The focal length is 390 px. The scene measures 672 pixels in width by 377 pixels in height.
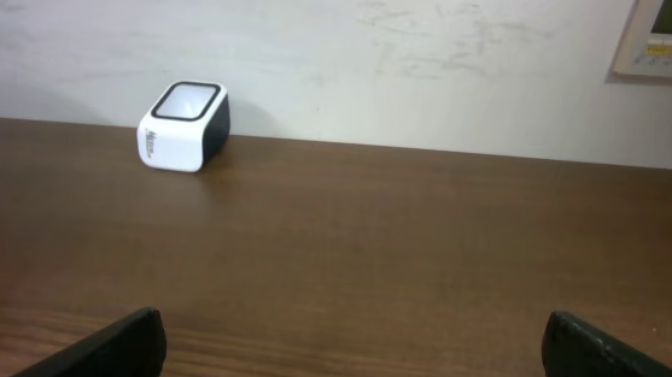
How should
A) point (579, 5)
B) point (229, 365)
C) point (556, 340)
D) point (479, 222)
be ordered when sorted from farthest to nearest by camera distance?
1. point (579, 5)
2. point (479, 222)
3. point (229, 365)
4. point (556, 340)

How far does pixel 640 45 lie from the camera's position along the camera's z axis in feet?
1.676

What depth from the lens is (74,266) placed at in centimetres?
36.4

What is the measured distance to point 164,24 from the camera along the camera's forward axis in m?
0.576

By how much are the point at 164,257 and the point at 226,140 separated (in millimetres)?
284

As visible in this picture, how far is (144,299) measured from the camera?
332 millimetres

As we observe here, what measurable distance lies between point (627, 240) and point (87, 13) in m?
0.778

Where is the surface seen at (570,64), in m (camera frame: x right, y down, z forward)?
(0.334, -0.177, 0.539)

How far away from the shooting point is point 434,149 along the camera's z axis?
62.7cm

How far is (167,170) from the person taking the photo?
1.753 ft

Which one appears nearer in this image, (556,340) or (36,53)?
(556,340)

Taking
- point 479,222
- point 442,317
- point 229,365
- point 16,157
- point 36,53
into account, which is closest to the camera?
point 229,365

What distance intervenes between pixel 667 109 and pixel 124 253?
73.8 centimetres

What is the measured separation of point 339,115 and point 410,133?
0.116 metres

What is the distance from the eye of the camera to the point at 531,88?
56.1cm

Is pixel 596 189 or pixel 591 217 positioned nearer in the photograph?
pixel 591 217

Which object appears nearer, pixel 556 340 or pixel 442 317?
pixel 556 340

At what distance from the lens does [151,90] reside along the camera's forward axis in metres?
0.630

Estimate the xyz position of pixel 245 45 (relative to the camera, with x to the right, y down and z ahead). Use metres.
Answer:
(-0.132, -0.211, 0.577)

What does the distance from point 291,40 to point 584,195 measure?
1.518ft

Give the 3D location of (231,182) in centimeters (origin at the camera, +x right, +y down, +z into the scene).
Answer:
(-13.4, -0.8, 51.1)

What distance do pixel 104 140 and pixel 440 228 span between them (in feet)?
1.709

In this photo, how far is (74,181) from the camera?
0.501 metres
